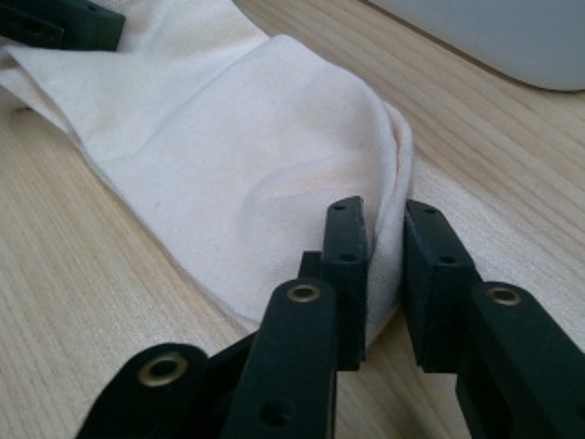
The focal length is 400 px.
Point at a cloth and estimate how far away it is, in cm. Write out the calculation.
Location: (229, 132)
Endpoints: (152, 231), (313, 53)
Span in pixels = √((313 - 152)² + (231 - 53)²) = 240 px
Real span ≈ 7.1 cm
Distance = focal length × real span / span in pixels = 400 × 7.1 / 240 = 11.8 cm
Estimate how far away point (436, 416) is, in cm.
9.4
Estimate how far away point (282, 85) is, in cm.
12.0
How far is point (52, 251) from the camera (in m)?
0.125
